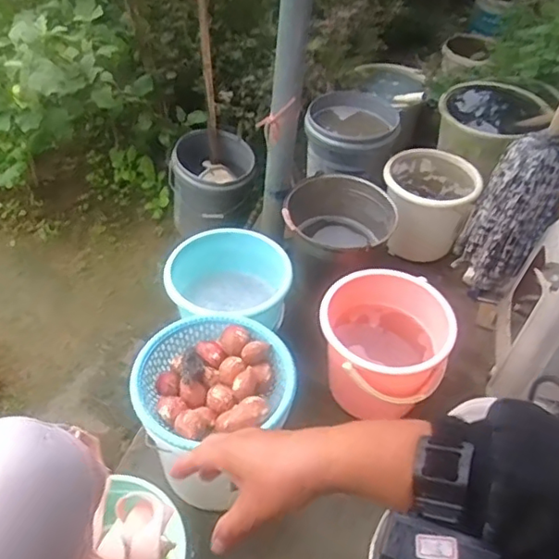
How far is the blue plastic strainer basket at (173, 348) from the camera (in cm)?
122.0
